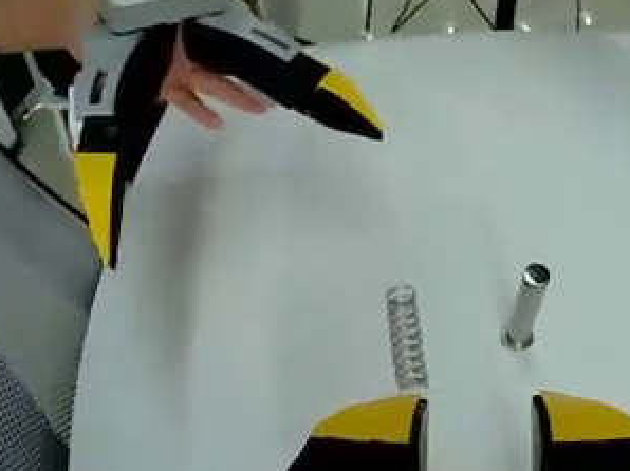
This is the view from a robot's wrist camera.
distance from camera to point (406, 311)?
Approximately 232 mm
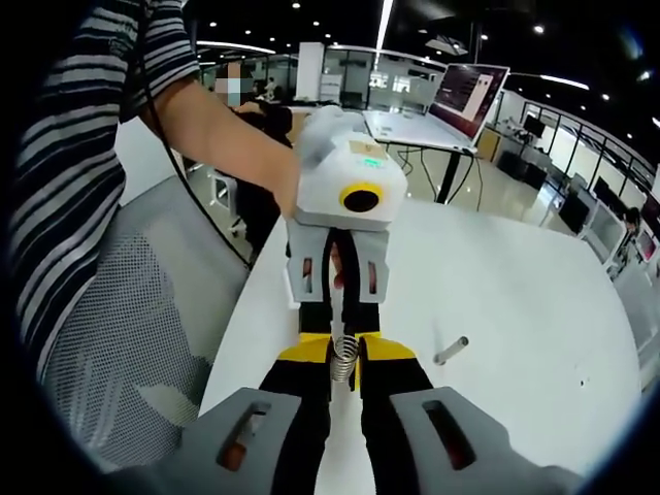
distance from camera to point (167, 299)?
Approximately 177 mm
